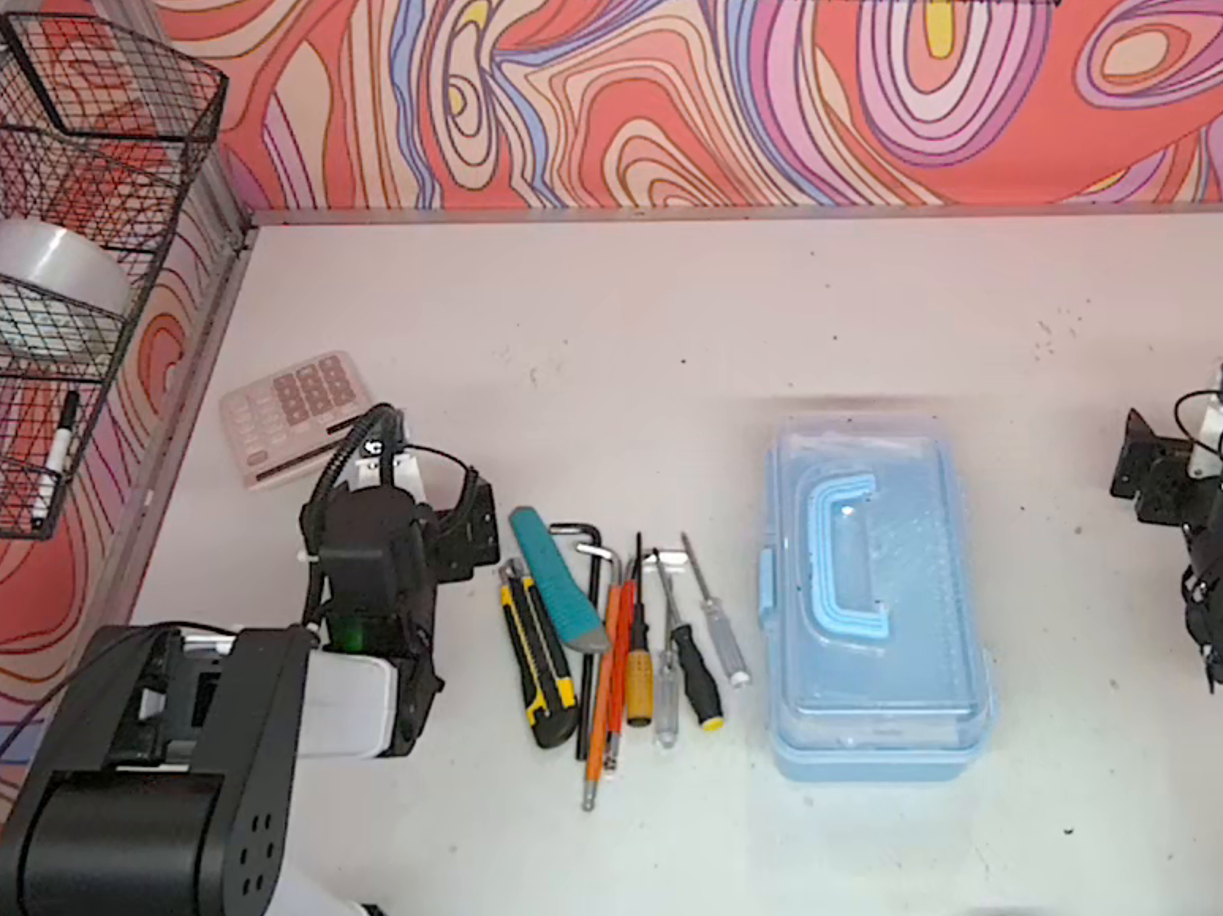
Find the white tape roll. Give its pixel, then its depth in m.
(53, 299), 0.713 m
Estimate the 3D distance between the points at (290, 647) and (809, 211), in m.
0.857
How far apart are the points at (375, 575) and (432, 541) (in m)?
0.136
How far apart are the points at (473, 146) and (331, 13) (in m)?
0.197
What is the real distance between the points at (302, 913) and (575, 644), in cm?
34.7
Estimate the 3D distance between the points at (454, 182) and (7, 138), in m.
0.519
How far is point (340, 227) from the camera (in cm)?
126.7
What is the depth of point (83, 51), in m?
0.963
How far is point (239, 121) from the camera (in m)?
1.179
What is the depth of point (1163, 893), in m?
0.820
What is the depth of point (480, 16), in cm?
110.1
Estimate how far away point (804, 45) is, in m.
1.136
